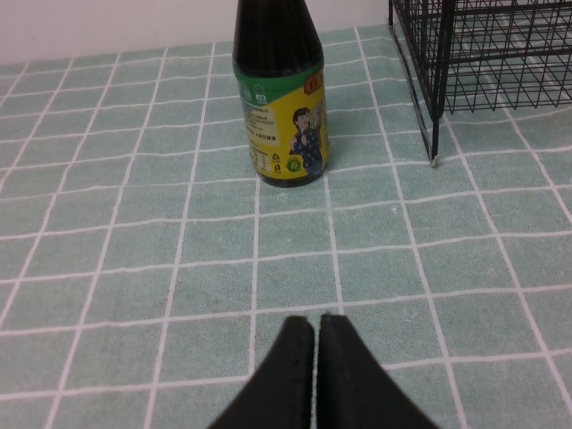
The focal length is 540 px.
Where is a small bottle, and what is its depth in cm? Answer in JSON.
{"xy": [276, 43], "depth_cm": 30.9}
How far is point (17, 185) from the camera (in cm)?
39.9
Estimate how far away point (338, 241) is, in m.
0.332
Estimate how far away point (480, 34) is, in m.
0.500
